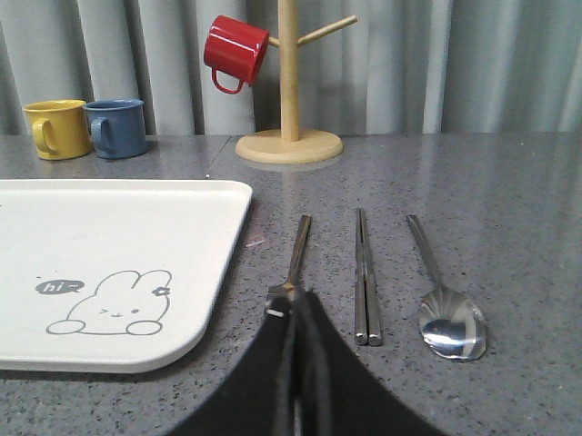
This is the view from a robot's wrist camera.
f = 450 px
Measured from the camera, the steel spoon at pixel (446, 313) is 10.4 in away.
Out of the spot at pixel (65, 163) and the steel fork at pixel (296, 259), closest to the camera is the steel fork at pixel (296, 259).
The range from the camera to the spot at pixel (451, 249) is 13.6 in.
